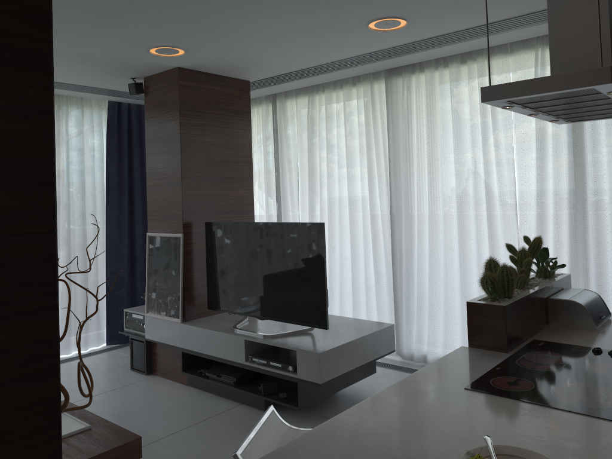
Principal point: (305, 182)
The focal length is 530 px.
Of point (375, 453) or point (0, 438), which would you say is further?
point (375, 453)

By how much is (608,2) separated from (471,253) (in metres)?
2.37

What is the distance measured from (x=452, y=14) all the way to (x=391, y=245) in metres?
2.13

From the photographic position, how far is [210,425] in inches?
135

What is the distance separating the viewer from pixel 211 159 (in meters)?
4.48

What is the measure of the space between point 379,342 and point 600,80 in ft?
8.19

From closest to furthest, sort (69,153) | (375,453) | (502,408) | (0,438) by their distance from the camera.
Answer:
(0,438) → (375,453) → (502,408) → (69,153)

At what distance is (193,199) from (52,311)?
13.4ft

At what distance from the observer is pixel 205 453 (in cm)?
305

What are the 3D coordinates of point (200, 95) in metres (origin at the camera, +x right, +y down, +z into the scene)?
(-0.88, -0.73, 4.42)

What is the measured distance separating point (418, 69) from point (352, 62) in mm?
610

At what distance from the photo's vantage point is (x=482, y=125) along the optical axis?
409 centimetres

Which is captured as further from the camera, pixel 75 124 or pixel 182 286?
pixel 75 124

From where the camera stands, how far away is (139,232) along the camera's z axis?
578 centimetres

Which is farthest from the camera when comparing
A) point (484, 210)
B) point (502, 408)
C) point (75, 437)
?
point (484, 210)

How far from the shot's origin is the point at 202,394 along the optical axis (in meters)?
3.99

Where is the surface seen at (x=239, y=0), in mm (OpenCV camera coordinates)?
(-365, -998, 2893)

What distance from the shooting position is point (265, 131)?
18.7 ft

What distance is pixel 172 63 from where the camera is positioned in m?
4.14

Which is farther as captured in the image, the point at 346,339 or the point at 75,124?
the point at 75,124

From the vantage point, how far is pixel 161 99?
442 centimetres

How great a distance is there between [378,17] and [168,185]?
7.16 feet

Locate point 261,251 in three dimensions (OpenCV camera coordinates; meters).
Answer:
(-0.32, 0.51, 3.85)
